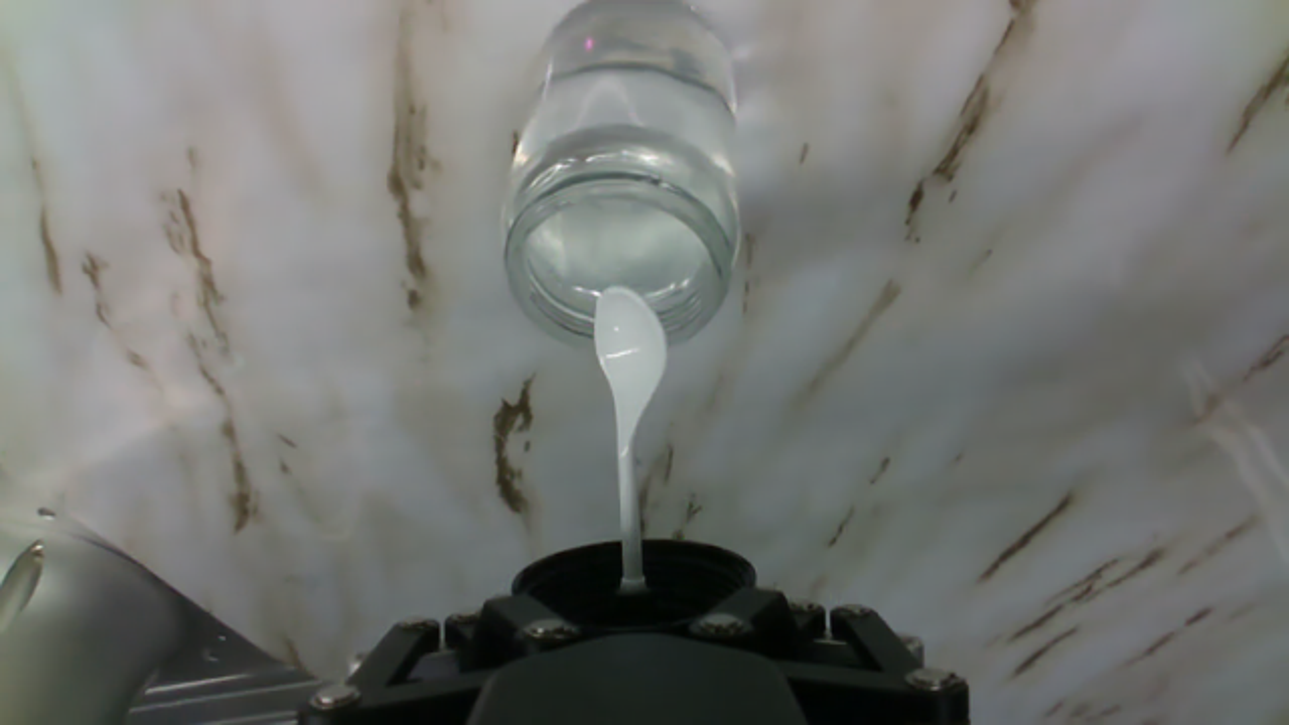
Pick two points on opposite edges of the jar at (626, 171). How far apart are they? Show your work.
Physical span ≈ 5.8 cm
Edge pixels: (512, 171), (732, 171)
Span in pixels = 732 − 512 = 220 px
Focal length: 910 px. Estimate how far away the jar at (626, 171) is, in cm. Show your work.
Distance = focal length × physical span ÷ span in pixels = 910 × 5.8 ÷ 220 = 24.0 cm
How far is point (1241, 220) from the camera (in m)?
0.33
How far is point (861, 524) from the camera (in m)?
0.48
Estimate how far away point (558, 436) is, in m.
0.44
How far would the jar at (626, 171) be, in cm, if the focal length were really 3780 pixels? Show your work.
Distance = focal length × physical span ÷ span in pixels = 3780 × 5.8 ÷ 220 = 99.7 cm
